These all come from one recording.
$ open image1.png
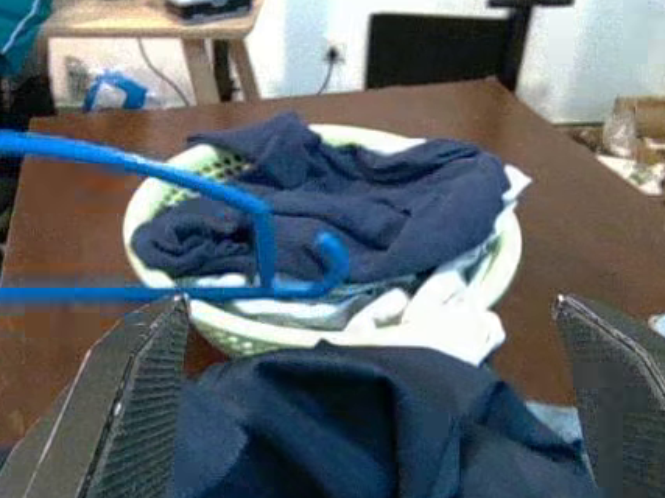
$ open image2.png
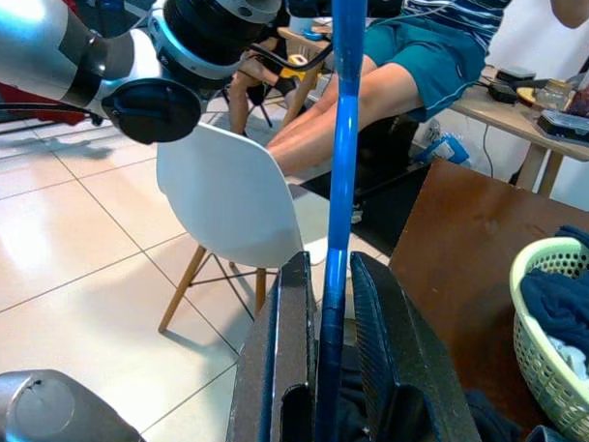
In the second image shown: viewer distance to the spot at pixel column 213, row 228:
86 cm
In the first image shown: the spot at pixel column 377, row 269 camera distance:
44 cm
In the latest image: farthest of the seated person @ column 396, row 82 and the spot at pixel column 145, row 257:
the spot at pixel column 145, row 257
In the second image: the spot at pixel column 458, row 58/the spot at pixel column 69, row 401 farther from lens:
the spot at pixel column 458, row 58
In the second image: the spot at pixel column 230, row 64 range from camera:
28 cm
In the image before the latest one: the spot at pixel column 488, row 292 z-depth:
42 cm
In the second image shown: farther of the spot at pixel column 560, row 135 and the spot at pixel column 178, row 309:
the spot at pixel column 178, row 309
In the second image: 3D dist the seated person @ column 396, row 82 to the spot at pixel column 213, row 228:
64 cm
